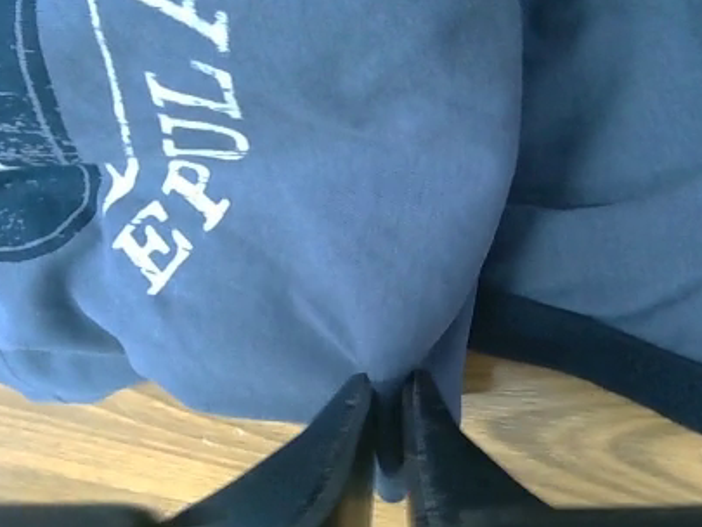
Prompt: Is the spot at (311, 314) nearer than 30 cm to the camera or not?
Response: yes

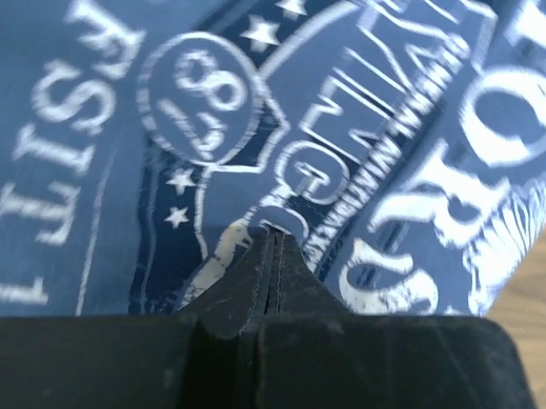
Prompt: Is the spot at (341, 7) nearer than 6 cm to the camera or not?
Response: no

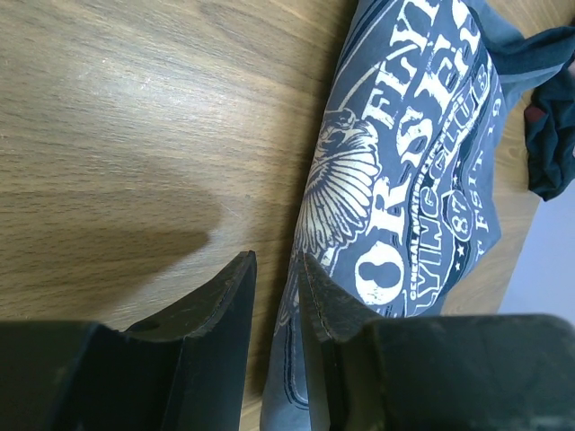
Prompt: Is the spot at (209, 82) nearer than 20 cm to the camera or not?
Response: yes

